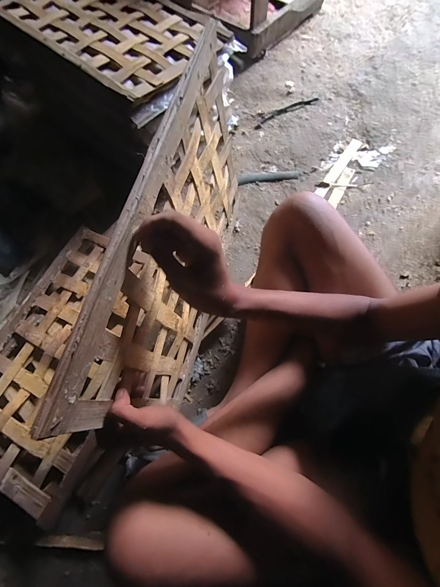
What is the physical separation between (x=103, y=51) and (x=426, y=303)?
0.816 metres

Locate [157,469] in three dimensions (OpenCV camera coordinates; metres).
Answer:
(-0.089, 0.255, 0.363)

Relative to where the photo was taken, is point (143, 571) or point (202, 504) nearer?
point (143, 571)

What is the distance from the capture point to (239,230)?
2.401ft

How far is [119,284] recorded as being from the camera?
26.2 centimetres

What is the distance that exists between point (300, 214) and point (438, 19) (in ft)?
4.279

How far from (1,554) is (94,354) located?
0.572 metres

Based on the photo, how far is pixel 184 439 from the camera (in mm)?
308

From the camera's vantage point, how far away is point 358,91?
0.907 metres

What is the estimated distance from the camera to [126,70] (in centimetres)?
60.0

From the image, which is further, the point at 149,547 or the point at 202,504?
the point at 202,504

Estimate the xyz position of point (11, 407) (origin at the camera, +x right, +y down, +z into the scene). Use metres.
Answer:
(-0.420, 0.232, 0.524)

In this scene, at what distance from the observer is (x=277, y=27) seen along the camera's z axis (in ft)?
3.399

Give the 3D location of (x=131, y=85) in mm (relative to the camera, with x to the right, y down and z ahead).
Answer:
(-191, -445, 591)

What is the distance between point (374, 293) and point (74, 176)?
82.4cm

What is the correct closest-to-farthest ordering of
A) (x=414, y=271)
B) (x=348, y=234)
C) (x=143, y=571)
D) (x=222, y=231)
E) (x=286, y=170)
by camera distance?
(x=143, y=571) → (x=348, y=234) → (x=222, y=231) → (x=414, y=271) → (x=286, y=170)

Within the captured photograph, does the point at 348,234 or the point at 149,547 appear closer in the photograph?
the point at 149,547

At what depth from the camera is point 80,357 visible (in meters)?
0.225

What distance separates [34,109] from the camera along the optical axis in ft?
2.971

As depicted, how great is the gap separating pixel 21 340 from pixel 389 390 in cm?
72.8

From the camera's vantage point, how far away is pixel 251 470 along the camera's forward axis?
1.024 ft

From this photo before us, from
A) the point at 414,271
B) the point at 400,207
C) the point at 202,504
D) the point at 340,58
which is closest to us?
the point at 202,504

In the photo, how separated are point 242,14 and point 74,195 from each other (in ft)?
3.541
